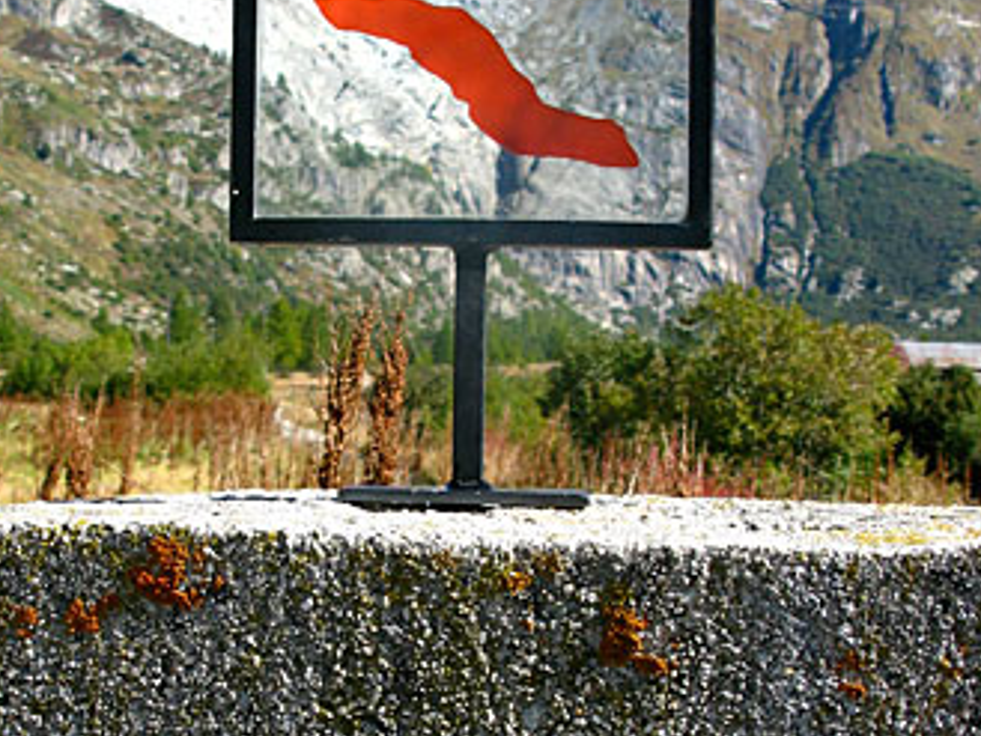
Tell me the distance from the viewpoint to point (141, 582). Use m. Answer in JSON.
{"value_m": 0.884}
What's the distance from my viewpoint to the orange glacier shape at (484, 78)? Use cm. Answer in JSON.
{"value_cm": 100.8}
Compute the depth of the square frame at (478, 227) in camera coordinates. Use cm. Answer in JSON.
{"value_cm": 99.9}
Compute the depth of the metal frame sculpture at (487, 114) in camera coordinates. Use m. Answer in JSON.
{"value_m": 1.002}
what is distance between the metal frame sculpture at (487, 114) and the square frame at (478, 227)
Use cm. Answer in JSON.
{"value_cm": 5.4}
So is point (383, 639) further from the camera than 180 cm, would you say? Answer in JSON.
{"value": false}
